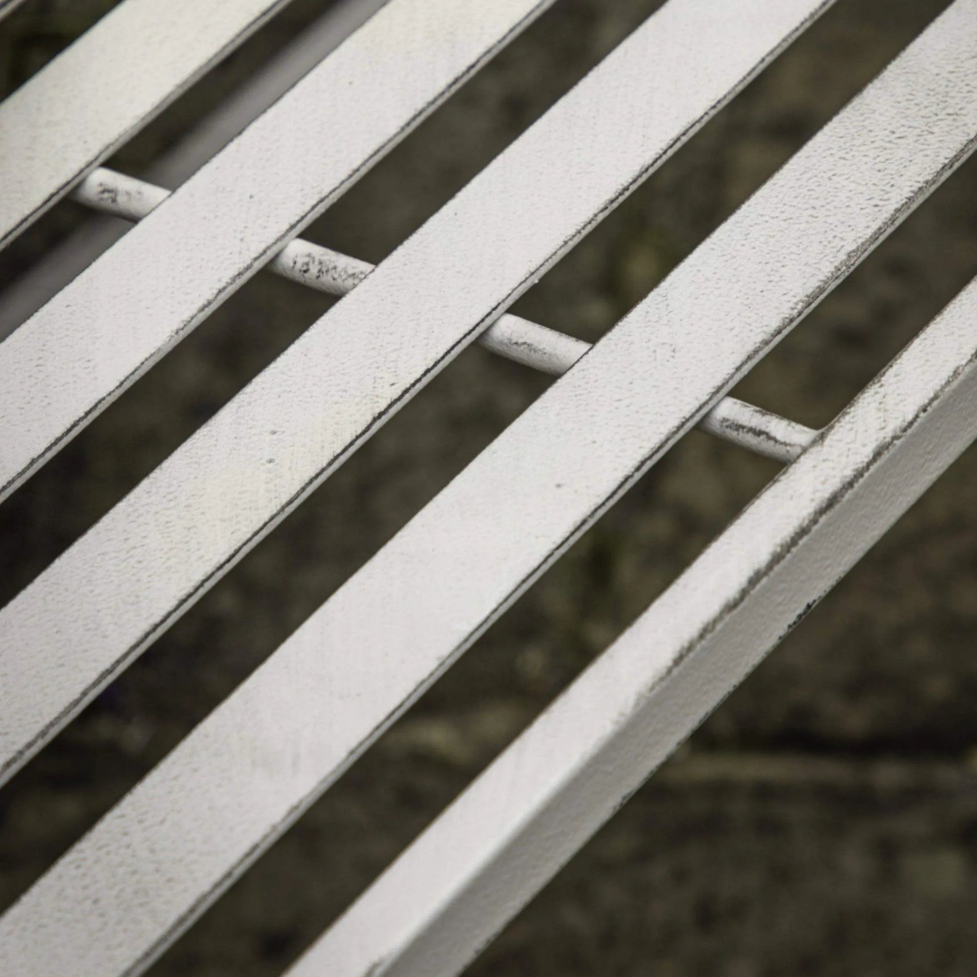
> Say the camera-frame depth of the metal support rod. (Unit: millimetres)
353
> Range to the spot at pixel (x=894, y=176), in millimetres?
346
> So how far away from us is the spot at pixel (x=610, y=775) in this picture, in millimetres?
321
